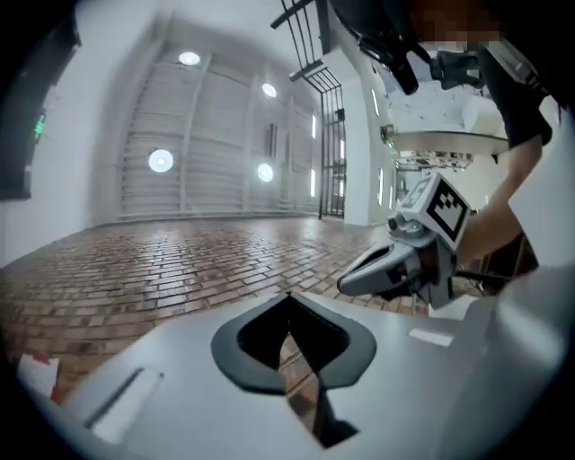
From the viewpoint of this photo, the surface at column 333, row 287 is 60.9 centimetres away.
